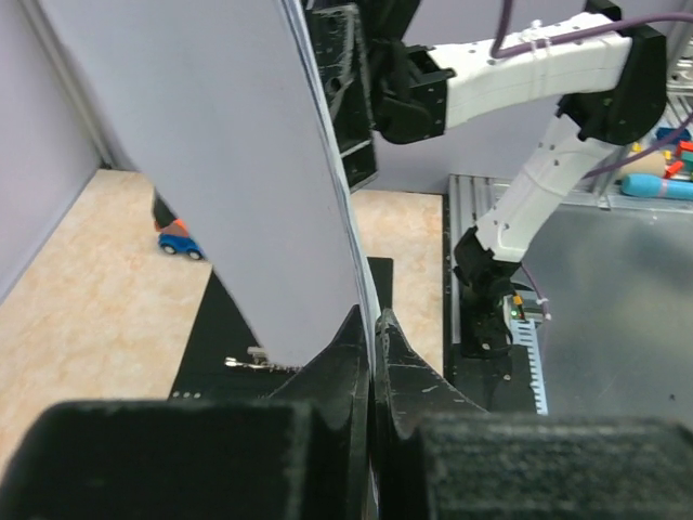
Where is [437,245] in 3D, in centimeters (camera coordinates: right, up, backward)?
(16.5, 2.7, -83.7)

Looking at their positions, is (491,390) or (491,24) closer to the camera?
(491,390)

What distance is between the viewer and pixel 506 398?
0.64 metres

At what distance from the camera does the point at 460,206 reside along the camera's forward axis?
891 mm

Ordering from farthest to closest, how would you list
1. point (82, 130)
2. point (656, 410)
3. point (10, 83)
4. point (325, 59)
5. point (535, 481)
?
1. point (82, 130)
2. point (10, 83)
3. point (656, 410)
4. point (325, 59)
5. point (535, 481)

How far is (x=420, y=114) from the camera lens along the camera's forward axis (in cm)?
39.0

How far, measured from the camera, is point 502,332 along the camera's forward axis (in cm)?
70.1

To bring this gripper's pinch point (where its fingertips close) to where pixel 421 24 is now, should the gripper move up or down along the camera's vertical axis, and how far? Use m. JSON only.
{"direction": "up", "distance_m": 0.393}

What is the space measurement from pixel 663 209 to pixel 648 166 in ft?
0.31

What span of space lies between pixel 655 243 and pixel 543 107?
32.5 cm

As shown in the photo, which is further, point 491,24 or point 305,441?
point 491,24

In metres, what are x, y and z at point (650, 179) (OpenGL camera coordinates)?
(0.599, 0.159, -0.884)

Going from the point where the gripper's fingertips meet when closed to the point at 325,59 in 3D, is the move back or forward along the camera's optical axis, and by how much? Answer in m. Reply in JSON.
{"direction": "forward", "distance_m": 0.115}

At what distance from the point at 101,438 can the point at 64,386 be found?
770 mm

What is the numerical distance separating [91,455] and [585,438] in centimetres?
3.4

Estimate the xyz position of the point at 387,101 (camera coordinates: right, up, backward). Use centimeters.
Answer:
(3.3, 12.7, -37.2)

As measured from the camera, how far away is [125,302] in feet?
2.53

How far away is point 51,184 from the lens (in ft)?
2.91

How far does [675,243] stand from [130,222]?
3.313 feet

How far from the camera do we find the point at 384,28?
35.1 centimetres

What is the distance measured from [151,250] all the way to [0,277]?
23.3 cm

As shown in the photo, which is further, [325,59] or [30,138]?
[30,138]

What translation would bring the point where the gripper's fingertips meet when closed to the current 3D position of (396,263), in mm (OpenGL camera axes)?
(80, 13, -663)

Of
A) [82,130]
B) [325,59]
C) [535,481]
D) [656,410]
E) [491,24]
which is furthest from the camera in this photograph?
[82,130]

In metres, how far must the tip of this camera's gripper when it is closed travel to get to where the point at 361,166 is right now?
0.18

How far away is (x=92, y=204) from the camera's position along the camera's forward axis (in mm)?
924

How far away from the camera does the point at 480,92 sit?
0.40 metres
